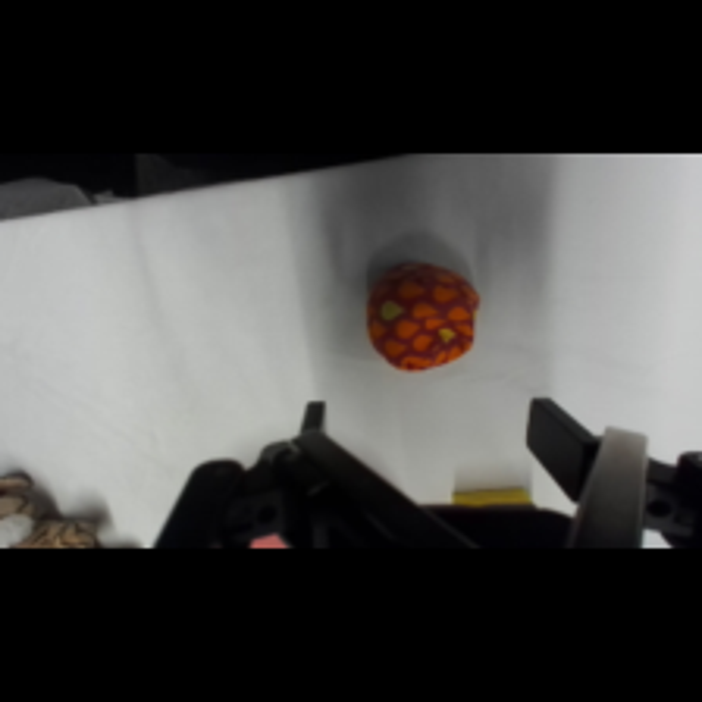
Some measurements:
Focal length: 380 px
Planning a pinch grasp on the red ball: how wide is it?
6.1 cm.

